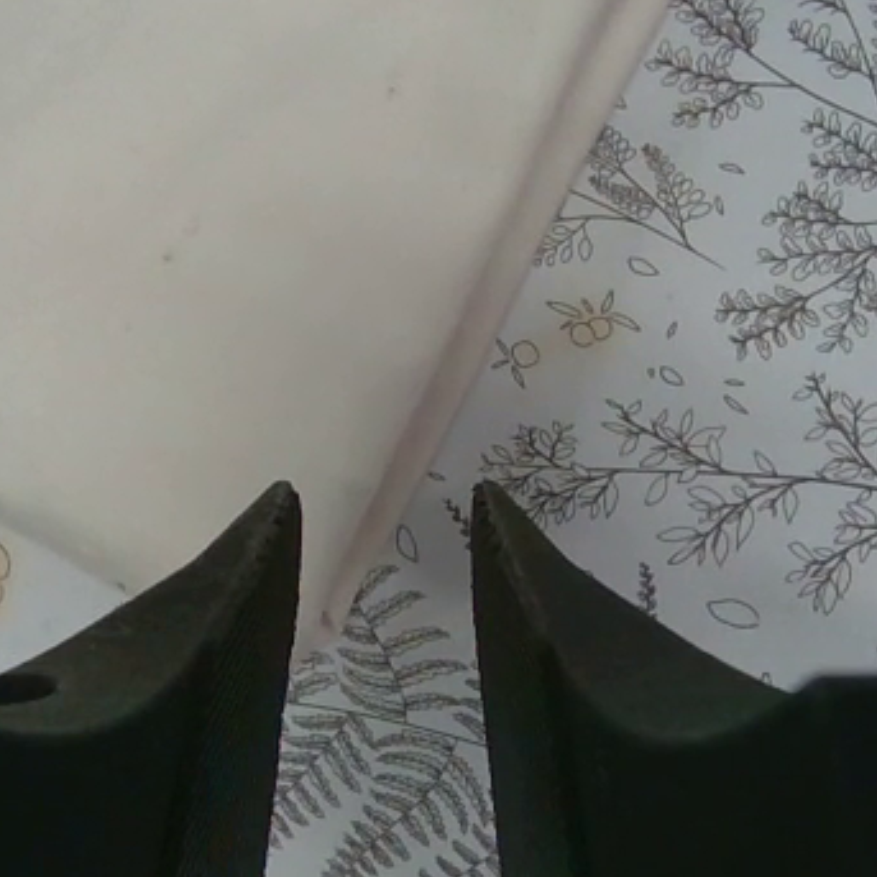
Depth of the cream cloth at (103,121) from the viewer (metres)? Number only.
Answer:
0.210
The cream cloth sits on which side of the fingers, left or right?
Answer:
left
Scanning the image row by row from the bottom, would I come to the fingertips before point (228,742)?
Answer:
no
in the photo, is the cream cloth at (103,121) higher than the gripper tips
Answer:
yes
